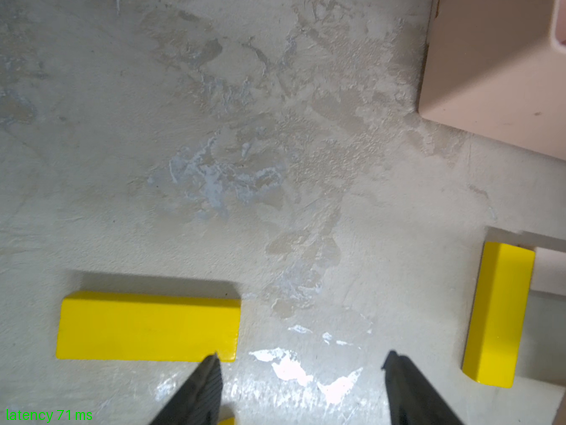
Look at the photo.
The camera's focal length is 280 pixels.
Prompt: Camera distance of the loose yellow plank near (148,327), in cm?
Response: 16.2 cm

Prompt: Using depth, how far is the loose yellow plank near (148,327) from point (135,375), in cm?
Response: 3.6 cm

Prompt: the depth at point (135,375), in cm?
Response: 17.7 cm

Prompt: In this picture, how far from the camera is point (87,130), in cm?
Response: 17.5 cm

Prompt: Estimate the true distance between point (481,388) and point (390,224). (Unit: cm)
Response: 13.2 cm

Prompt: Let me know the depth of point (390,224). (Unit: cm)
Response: 18.8 cm

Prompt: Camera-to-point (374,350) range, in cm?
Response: 18.6 cm

